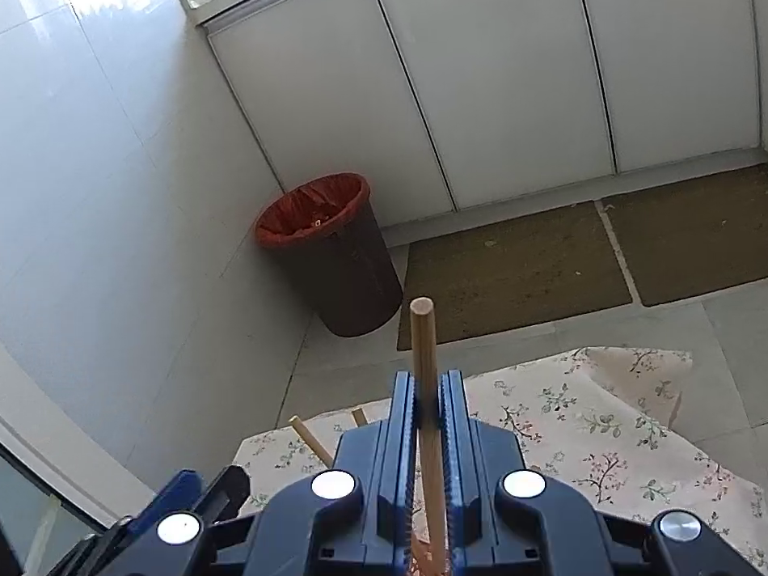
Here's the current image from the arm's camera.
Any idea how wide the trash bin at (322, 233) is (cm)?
Something like 22.1 cm.
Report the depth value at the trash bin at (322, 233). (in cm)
About 93.9 cm from the camera.
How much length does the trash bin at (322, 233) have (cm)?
Somewhere around 36.9 cm.
